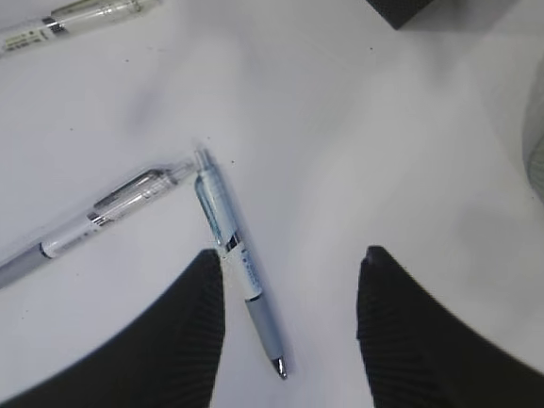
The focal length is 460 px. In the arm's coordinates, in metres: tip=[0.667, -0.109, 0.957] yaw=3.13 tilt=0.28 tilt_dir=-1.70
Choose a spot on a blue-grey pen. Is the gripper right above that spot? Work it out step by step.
Blue-grey pen: pixel (238, 257)
Going straight down, the gripper lands at: (275, 165)
Offset right in the picture ≈ -0.022 m
Offset up in the picture ≈ -0.053 m
Picture right, in the arm's axes = (cos(yaw), sin(yaw)) = (cos(3.13), sin(3.13)) = (-1.000, 0.012)
Picture up, in the arm's axes = (-sin(yaw), cos(yaw)) = (-0.012, -1.000)
Move = offset right · picture right + offset up · picture up = -0.022 · (-1.000, 0.012) + (-0.053) · (-0.012, -1.000) = (0.023, 0.053) m
Target = tip + move = (0.667, -0.109) + (0.023, 0.053) = (0.690, -0.056) m
Length of the move = √(0.023² + 0.053²) = 0.058 m
Lined up (within 0.02 m)? 0.058 ≥ 0.02, so no
